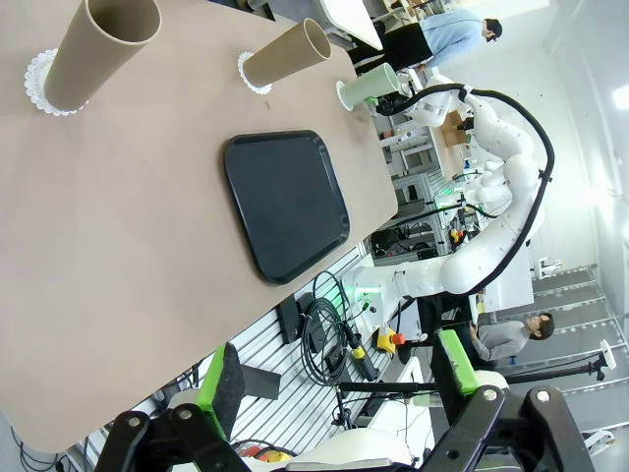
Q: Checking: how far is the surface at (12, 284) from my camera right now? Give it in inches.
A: 10.4
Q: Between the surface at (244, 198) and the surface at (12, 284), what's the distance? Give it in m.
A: 0.379
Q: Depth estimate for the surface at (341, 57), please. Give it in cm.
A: 106.0
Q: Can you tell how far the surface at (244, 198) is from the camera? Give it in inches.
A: 22.5
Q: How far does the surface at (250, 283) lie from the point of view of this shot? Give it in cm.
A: 55.4
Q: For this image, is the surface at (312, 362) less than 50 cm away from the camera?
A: No.
